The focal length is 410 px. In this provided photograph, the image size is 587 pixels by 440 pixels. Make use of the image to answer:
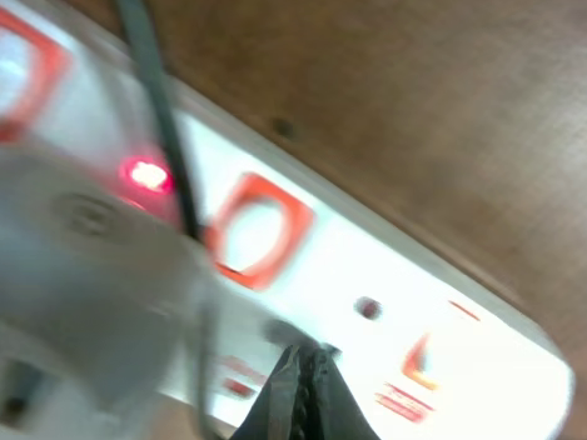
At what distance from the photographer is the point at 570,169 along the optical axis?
0.331 ft

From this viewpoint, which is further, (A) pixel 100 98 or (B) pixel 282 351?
(B) pixel 282 351

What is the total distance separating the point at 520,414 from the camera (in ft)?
0.35

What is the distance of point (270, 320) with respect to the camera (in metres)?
0.09

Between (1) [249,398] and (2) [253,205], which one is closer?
(2) [253,205]

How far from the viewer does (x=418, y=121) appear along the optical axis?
9.8 cm

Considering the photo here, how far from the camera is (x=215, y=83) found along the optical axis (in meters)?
0.10

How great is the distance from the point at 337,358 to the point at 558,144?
0.251 feet

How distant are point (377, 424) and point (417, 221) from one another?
5.6 centimetres

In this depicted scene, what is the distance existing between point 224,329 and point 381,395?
0.145ft

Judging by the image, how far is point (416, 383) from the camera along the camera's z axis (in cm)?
10.1

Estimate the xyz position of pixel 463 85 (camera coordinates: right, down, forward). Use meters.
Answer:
(0.040, -0.032, 0.094)

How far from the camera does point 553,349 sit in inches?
4.22

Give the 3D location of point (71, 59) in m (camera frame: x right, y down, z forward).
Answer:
(-0.040, -0.029, 0.074)

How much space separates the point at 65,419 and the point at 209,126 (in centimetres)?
5.5

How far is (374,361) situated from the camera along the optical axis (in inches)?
3.85

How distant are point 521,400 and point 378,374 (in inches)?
1.59

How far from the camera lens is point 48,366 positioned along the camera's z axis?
5.6 centimetres

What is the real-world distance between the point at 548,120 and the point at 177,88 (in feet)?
0.29

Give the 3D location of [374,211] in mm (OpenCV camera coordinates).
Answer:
(22, -2, 109)

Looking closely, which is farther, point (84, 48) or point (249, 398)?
point (249, 398)
